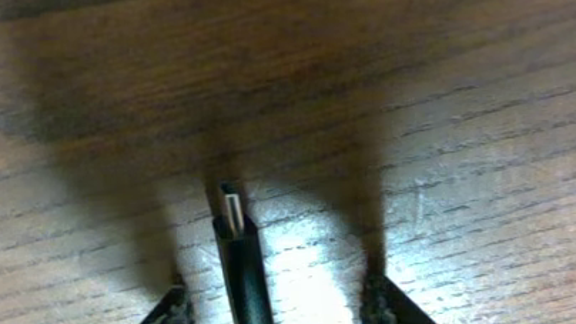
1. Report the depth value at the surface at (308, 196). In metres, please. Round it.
about 0.08 m
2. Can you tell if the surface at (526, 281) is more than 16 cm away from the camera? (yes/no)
no
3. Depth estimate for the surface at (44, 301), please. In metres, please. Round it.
about 0.09 m
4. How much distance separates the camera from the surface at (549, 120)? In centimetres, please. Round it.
about 8 cm
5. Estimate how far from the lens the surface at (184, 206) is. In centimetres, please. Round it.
about 8 cm
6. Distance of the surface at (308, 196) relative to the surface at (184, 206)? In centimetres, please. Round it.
about 2 cm
